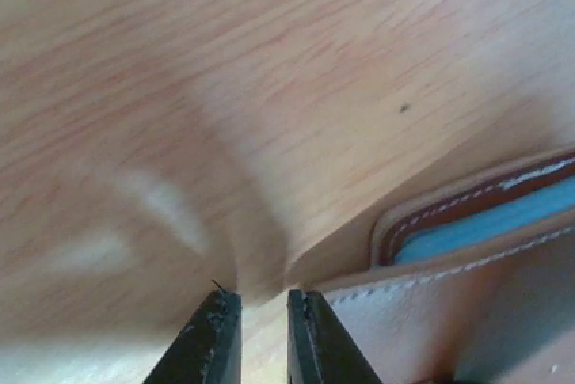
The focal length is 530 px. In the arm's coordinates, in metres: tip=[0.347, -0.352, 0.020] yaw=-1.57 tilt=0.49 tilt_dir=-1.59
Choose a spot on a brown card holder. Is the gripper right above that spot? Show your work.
Brown card holder: pixel (520, 308)
Going straight down, the gripper lands at: (252, 301)
Offset right in the image ≈ 0.064 m
Offset up in the image ≈ -0.019 m
Image right, in the arm's axes = (cos(yaw), sin(yaw)) = (cos(-1.57), sin(-1.57)) = (0.001, -1.000)
Image up, in the arm's axes = (-sin(yaw), cos(yaw)) = (1.000, 0.001)
Move = offset right * image right + offset up * image up = 0.064 * (0.001, -1.000) + (-0.019) * (1.000, 0.001) = (-0.019, -0.064) m
Target = tip + move = (0.347, -0.352) + (-0.019, -0.064) = (0.328, -0.416) m
Length of the move = sqrt((-0.019)^2 + (-0.064)^2) = 0.067 m
Lined up (within 0.02 m)? 0.067 >= 0.02, so no
